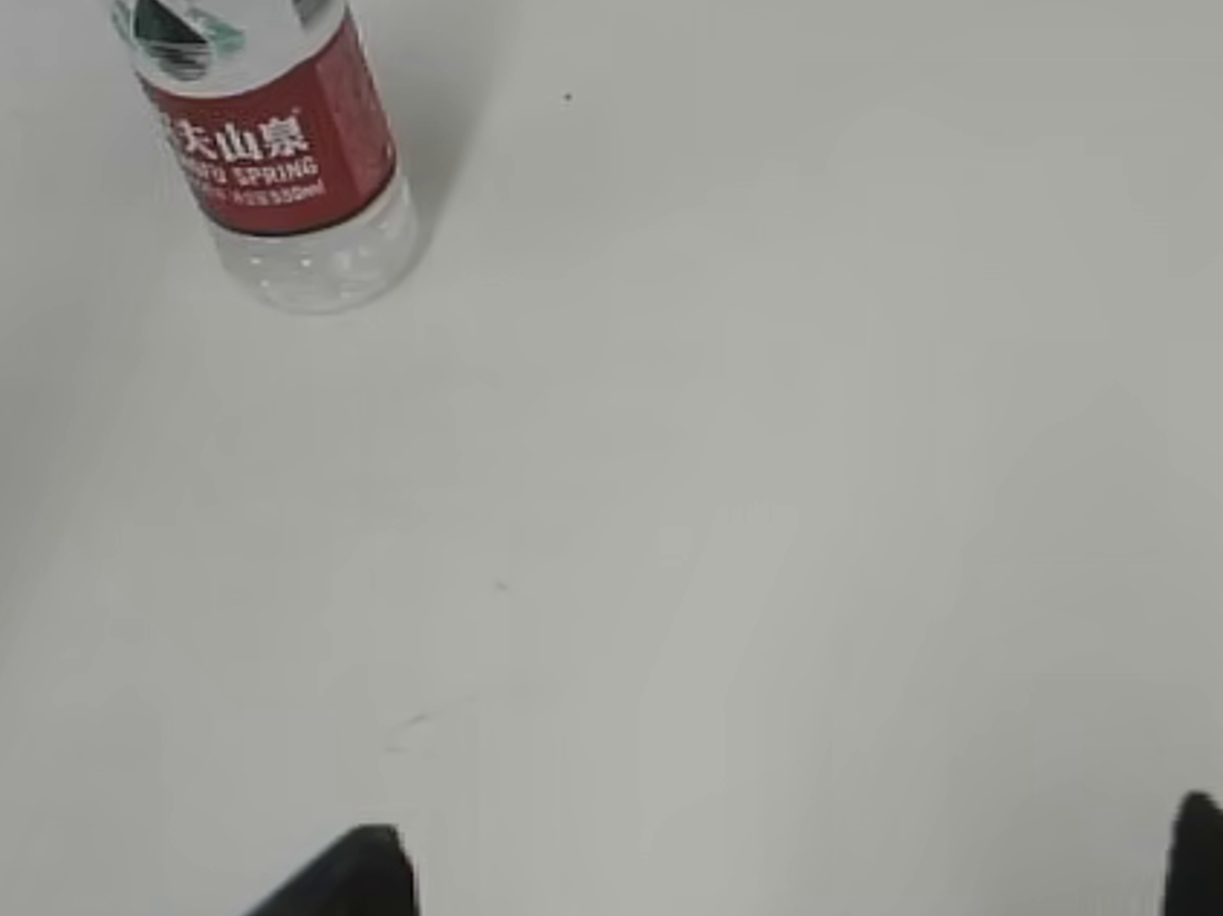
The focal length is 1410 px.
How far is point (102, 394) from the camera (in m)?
0.442
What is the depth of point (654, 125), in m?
0.504
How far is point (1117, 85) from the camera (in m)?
0.505
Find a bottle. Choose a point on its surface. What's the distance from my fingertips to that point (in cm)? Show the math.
Where the fingertips would meet: at (791, 909), depth ≈ 12.1 cm
Bottle: at (255, 73), depth ≈ 37.8 cm
Forward = object depth - fingertip depth = 37.8 - 12.1 = 25.7 cm
Right of the fingertips ≈ -14.4 cm
Down from the fingertips ≈ -16.8 cm
Straight-line distance = √(forward² + right² + down²) = √(25.7² + (-14.4)² + (-16.8)²) = 33.9 cm
